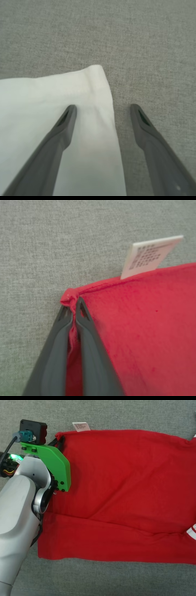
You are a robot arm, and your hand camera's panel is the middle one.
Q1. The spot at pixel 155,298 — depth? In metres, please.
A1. 0.104 m

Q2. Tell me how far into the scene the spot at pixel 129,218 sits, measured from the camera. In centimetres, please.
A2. 12.4 cm

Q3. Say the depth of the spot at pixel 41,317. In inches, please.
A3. 3.2 in

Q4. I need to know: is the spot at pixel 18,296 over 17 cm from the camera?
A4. nope

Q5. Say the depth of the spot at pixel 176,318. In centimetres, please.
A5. 10.4 cm

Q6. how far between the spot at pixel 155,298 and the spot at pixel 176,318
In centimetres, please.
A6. 2.0 cm

